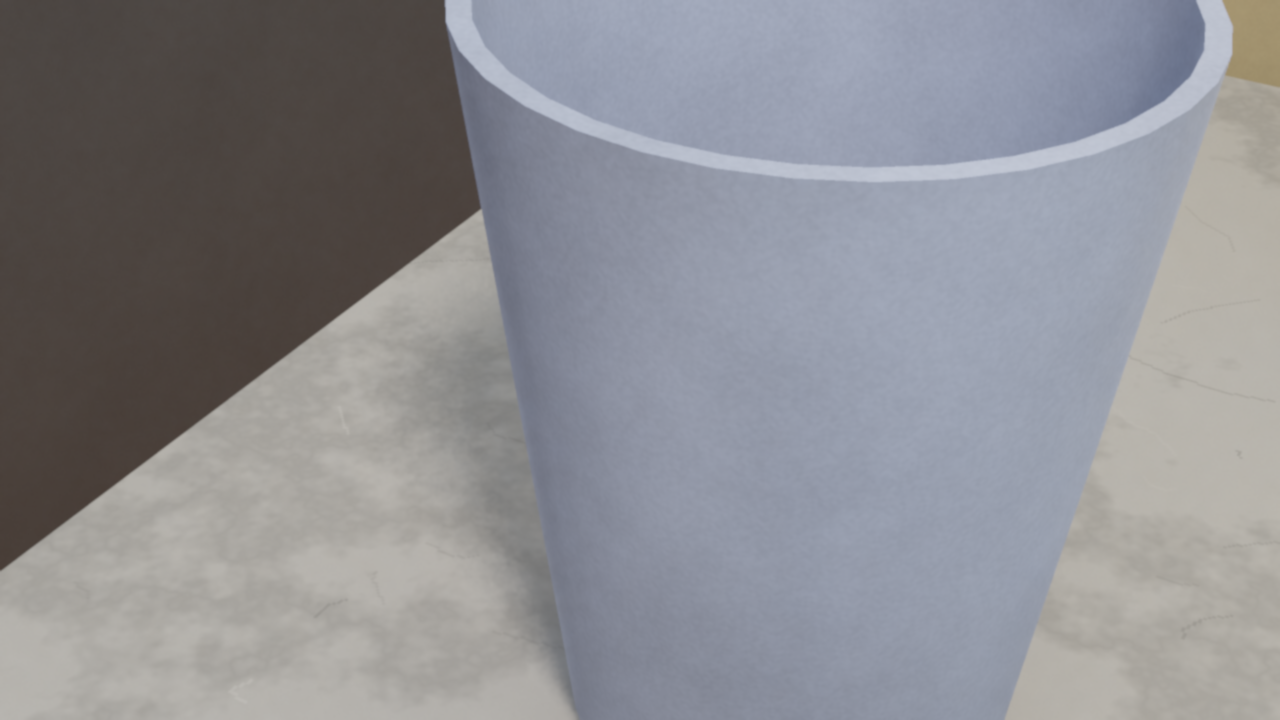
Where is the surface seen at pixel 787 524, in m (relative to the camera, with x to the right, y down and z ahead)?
(0.017, 0.019, 0.220)

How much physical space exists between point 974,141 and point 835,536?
75 millimetres

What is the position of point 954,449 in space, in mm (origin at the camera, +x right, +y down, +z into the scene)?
(35, 10, 215)

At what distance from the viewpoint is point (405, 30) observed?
2.539 ft

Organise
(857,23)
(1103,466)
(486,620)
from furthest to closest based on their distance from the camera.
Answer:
(1103,466)
(486,620)
(857,23)

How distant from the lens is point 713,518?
8.77 inches

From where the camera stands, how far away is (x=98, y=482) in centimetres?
68.7

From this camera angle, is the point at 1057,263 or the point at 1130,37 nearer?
the point at 1057,263

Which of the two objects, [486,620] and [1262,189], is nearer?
[486,620]

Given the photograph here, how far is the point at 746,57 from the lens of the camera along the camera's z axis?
0.895 ft

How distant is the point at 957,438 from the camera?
21.4cm

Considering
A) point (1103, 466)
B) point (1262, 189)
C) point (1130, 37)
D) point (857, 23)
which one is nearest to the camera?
point (1130, 37)

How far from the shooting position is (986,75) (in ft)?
0.870

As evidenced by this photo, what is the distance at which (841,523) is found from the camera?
0.220 m

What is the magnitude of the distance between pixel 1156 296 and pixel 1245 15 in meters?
0.110

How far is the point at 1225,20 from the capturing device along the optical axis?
22.1cm

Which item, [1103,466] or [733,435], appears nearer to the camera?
[733,435]

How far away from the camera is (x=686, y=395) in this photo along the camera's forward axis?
0.212m

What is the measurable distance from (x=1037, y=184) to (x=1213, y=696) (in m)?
0.124

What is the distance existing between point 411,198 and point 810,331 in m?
0.627

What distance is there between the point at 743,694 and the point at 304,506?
0.353 ft

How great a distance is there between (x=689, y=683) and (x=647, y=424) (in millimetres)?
43

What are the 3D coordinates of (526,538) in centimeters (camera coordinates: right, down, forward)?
(-1.9, 2.9, 31.5)
